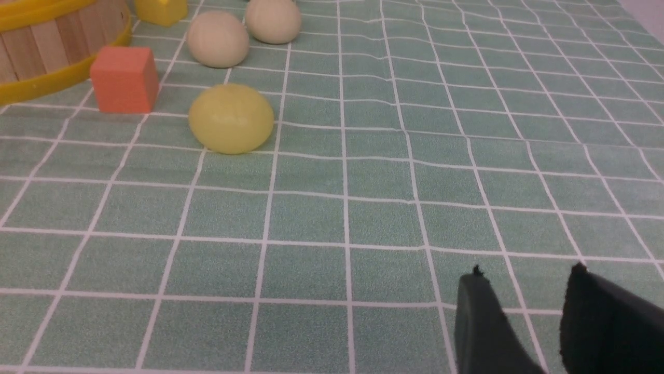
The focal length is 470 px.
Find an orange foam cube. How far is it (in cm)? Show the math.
Position in the image: (123, 69)
Edge pixels: (91, 79), (158, 79)
Span in pixels = 158 - 91 = 67 px
True span: about 4.6 cm
Depth = focal length * true span / span in pixels = 470 * 4.6 / 67 = 32.3 cm
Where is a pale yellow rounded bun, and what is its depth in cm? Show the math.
Position in the image: (218, 37)
Edge pixels: (186, 39), (248, 39)
Span in pixels = 248 - 186 = 62 px
True span: about 5.1 cm
Depth = focal length * true span / span in pixels = 470 * 5.1 / 62 = 38.7 cm
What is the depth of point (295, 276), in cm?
25.4
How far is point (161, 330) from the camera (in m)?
0.226
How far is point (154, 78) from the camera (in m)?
0.359
